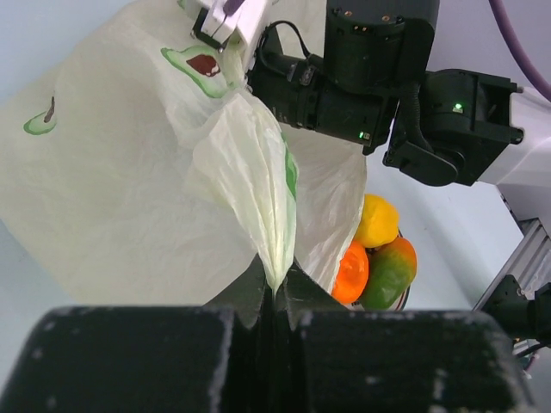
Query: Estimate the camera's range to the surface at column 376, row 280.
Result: 0.44 meters
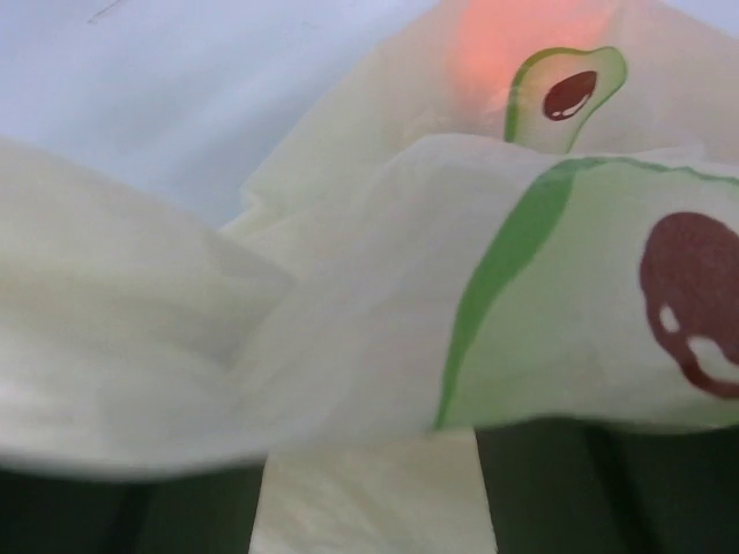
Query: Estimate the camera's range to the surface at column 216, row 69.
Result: 0.26 meters
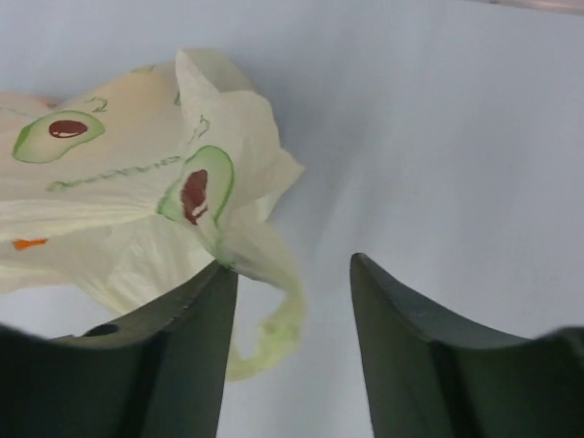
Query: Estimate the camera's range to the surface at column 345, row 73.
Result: 0.37 meters
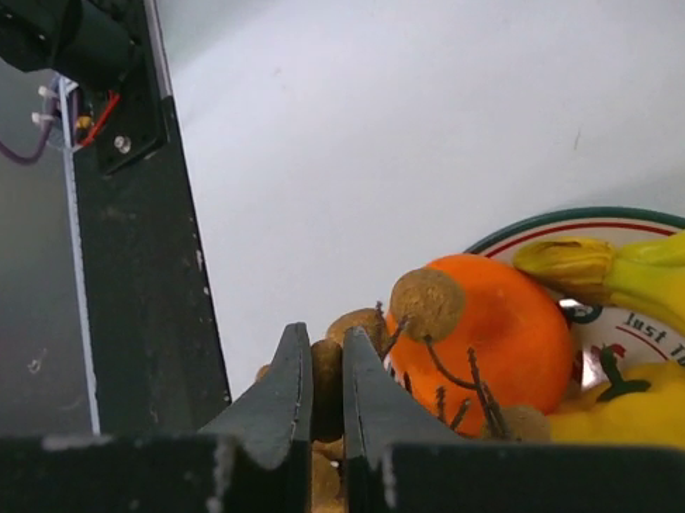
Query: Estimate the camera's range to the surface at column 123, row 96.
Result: 0.47 meters
